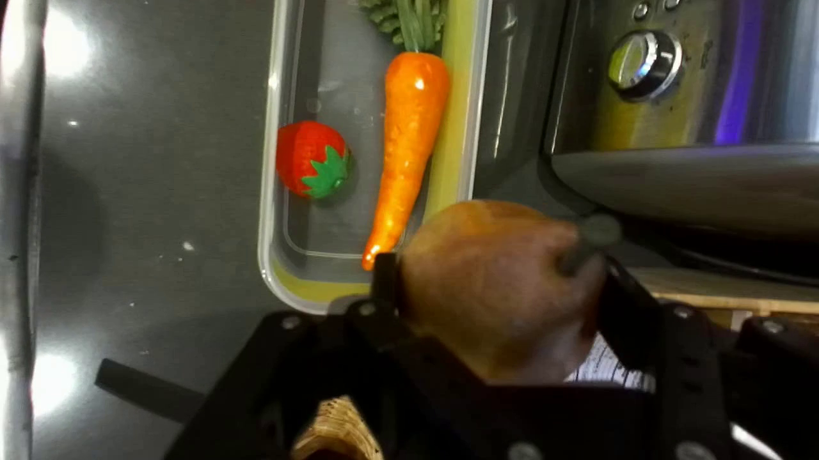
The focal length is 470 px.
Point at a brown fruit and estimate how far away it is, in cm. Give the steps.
Location: (495, 319)
Opposite edges: (401, 275), (597, 309)
Size in the image = sqrt((597 - 401)**2 + (309 - 275)**2) = 199 px
Actual size ~ 5.7 cm
Depth = focal length * actual size / size in the image = 470 * 5.7 / 199 = 13.5 cm
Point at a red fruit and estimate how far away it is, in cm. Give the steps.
Location: (300, 151)
Opposite edges: (313, 121), (313, 199)
Size in the image = 199 - 121 = 78 px
Actual size ~ 4.4 cm
Depth = focal length * actual size / size in the image = 470 * 4.4 / 78 = 26.5 cm
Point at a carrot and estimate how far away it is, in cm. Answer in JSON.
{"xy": [411, 121], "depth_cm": 28.0}
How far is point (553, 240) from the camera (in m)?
0.127
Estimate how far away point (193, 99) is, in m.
0.278
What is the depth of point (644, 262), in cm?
38.9
